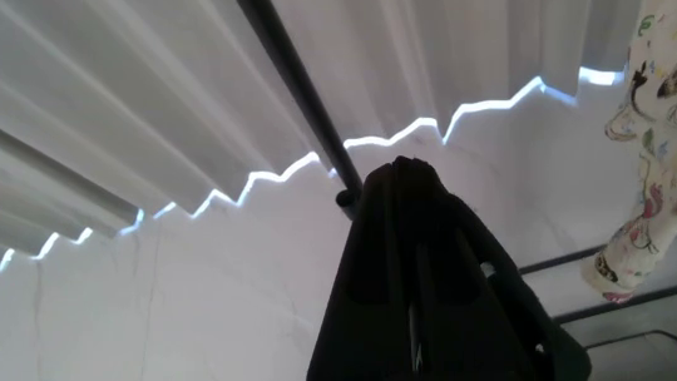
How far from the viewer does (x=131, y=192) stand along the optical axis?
4.607ft

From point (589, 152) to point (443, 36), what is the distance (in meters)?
0.54

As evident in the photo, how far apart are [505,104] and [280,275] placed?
2.935 feet

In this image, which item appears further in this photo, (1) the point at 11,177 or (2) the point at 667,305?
(1) the point at 11,177

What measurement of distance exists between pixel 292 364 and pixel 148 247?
0.66m

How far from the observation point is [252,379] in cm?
111.9

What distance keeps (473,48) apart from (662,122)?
799 millimetres

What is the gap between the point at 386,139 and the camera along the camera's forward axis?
1350mm

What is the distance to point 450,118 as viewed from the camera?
51.74 inches

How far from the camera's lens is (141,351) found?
4.093 ft

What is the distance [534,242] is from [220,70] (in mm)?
974

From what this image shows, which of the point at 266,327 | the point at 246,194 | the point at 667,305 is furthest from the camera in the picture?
the point at 246,194

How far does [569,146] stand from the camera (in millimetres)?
1161

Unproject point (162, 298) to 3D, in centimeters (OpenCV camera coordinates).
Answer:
(-55.6, 34.5, 131.3)

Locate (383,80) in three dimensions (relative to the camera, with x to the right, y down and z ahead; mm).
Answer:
(139, -339, 1248)

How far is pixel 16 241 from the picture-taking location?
1.48m

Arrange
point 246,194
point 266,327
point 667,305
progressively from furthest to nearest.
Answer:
point 246,194 > point 266,327 > point 667,305

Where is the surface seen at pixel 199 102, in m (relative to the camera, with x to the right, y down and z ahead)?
(-0.396, -0.254, 1.186)

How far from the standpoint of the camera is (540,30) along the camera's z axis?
1109 mm

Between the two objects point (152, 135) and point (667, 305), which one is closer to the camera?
point (667, 305)

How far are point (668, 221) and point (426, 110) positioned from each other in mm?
957

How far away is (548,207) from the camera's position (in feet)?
3.62
